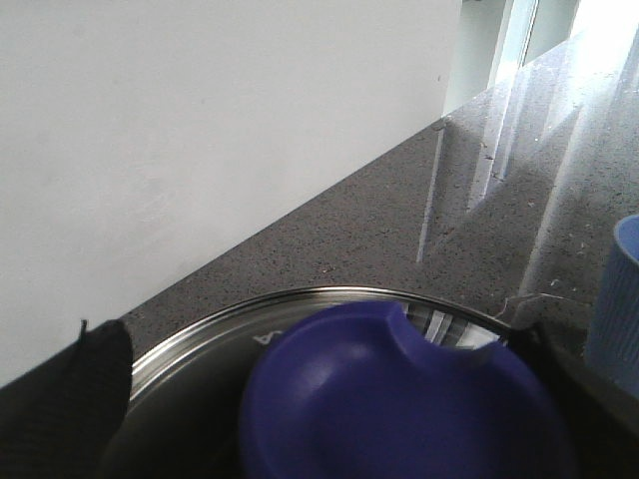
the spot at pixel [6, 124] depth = 25.6 cm
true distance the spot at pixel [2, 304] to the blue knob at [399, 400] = 26.9 cm
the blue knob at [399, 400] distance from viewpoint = 10.2 cm
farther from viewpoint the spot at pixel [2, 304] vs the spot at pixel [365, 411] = The spot at pixel [2, 304]
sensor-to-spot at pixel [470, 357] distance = 10.5 cm
